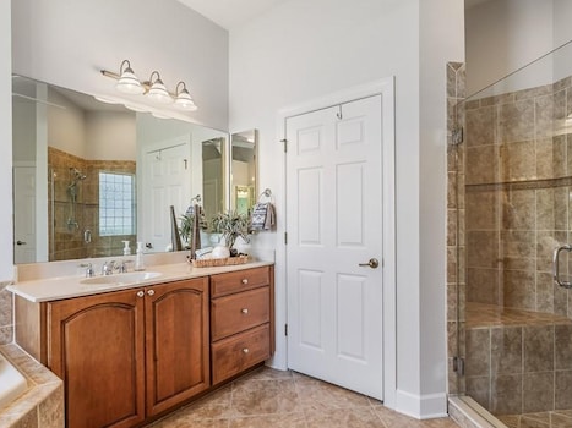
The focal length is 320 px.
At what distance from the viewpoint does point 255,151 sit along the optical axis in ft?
9.34

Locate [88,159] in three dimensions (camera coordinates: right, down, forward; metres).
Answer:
(-1.32, -0.36, 2.20)

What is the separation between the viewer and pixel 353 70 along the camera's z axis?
7.51 ft

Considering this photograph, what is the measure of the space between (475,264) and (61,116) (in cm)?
295

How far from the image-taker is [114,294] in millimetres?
1701

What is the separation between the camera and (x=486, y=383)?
1.97m

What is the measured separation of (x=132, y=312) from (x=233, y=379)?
107 cm

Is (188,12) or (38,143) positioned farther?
(188,12)

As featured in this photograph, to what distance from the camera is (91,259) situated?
218 cm

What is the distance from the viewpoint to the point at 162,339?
6.25ft

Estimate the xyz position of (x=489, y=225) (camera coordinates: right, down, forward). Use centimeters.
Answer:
(146, 9, 229)

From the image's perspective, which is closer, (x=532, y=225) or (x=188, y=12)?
(x=532, y=225)

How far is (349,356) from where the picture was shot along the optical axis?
7.44 feet

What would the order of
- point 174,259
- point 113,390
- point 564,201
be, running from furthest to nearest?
point 174,259
point 564,201
point 113,390

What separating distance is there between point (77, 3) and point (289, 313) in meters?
2.62

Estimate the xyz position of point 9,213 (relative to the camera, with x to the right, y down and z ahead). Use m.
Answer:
(-1.51, 0.00, 1.80)

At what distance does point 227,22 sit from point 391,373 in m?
3.15

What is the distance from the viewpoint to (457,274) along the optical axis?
1977 mm

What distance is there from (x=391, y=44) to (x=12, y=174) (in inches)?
93.7

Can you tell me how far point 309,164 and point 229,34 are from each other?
1586mm

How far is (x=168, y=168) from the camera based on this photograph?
102 inches

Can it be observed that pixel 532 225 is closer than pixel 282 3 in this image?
Yes

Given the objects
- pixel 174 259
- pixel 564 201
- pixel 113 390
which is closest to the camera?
pixel 113 390
